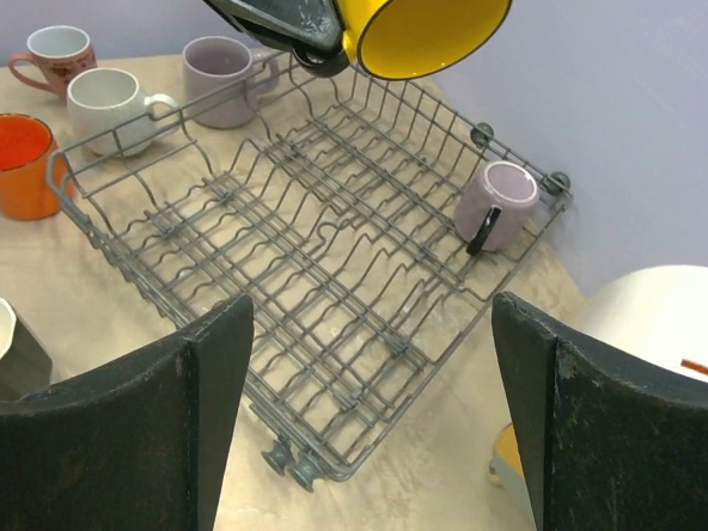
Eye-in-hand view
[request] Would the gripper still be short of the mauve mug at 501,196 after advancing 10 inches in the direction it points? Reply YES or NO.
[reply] YES
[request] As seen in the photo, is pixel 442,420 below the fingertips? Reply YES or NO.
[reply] YES
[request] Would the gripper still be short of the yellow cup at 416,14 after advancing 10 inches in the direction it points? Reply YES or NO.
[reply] NO
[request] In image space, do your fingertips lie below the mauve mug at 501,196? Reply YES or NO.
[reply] YES
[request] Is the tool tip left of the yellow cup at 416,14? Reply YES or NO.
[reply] YES
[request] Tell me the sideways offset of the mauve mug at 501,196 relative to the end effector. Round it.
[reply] 6 inches to the right
